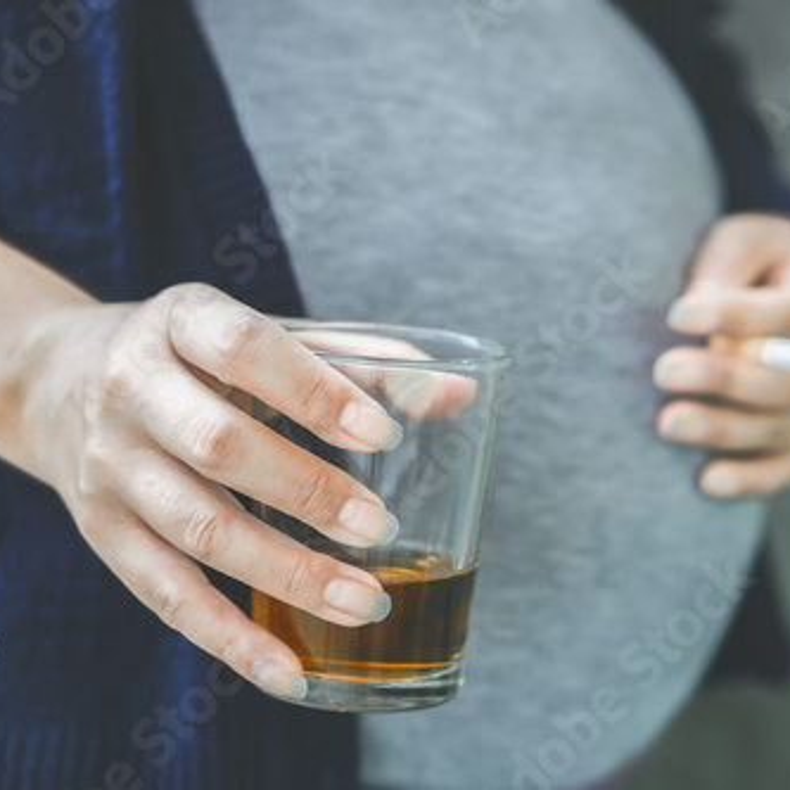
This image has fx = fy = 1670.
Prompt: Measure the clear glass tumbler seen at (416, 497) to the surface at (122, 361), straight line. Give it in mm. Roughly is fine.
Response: Looks like 80 mm.

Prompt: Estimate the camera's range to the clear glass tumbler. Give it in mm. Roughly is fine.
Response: Looks like 422 mm.

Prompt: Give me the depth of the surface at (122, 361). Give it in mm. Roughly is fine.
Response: Roughly 401 mm.

